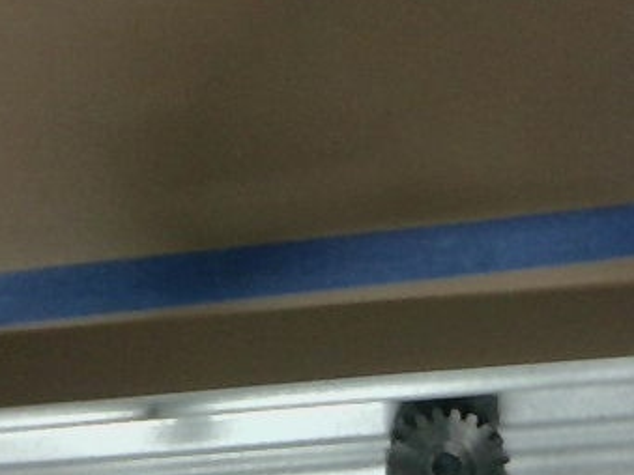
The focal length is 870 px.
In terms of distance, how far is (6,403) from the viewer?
0.551ft

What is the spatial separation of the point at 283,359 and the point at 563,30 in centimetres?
7.8

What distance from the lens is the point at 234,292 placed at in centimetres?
16.1

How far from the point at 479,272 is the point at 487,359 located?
0.65 inches

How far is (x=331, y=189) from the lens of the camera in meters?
0.157

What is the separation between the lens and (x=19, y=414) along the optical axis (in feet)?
0.542

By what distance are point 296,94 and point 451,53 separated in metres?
0.028

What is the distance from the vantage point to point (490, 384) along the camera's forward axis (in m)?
0.156

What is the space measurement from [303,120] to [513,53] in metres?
0.039

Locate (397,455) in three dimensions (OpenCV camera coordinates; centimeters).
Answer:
(1.4, 3.8, 15.3)

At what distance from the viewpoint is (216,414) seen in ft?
0.538

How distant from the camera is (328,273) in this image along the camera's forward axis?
0.160 meters

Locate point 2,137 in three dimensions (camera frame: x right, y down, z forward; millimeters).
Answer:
(-57, -18, 159)

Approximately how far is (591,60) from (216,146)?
0.069 meters

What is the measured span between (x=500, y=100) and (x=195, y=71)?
55mm

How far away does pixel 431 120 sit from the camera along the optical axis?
154 mm

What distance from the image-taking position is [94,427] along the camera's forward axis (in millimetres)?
165

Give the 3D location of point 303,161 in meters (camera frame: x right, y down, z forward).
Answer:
(-0.002, -0.014, 0.156)
